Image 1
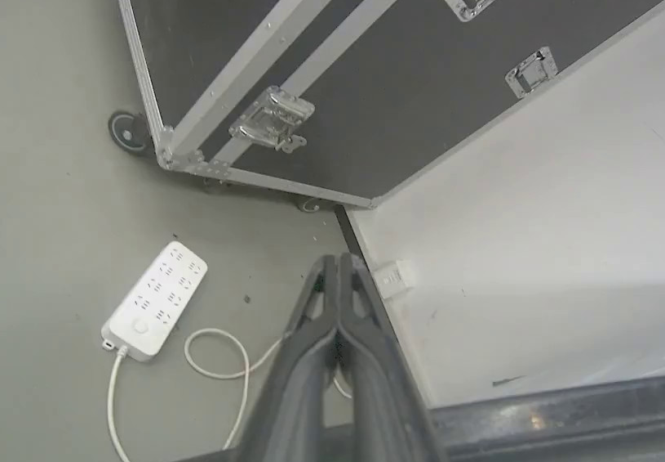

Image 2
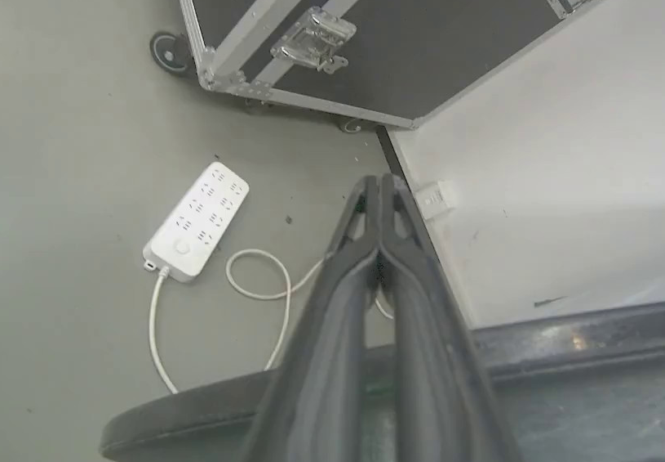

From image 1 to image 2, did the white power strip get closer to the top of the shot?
yes
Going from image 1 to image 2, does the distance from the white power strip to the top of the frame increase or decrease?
decrease
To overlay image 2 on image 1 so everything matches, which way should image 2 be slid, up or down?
down
